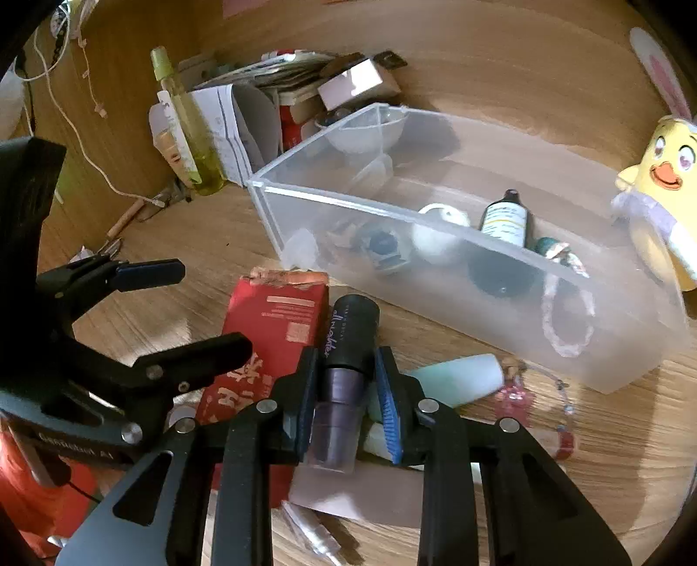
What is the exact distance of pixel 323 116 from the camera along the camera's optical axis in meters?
0.264

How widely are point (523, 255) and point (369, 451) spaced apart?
0.106 meters

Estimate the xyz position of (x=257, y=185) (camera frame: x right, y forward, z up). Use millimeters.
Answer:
(-48, 137, 58)

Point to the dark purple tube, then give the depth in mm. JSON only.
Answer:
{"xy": [344, 357], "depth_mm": 113}

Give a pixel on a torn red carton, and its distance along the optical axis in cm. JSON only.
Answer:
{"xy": [270, 331], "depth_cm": 13.1}

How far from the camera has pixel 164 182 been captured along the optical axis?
361mm

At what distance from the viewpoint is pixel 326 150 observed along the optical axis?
17.7 cm

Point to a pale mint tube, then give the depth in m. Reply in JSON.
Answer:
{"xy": [458, 377], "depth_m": 0.119}

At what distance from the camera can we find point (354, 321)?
129 millimetres

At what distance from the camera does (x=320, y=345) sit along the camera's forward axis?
13.5 centimetres

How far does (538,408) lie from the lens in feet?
0.354

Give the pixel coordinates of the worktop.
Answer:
(610, 457)

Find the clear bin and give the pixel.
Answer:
(436, 218)

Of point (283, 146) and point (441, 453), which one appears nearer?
point (441, 453)

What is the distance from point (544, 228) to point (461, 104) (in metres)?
0.179

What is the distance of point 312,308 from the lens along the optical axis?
0.450ft

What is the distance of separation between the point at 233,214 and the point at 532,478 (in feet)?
1.003

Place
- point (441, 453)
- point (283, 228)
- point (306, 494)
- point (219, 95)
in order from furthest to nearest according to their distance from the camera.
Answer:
point (219, 95), point (283, 228), point (306, 494), point (441, 453)

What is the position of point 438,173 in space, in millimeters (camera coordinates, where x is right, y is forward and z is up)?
(91, 231, 111)

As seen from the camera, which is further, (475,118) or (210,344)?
(475,118)

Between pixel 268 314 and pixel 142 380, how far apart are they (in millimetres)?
76

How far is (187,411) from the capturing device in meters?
0.119
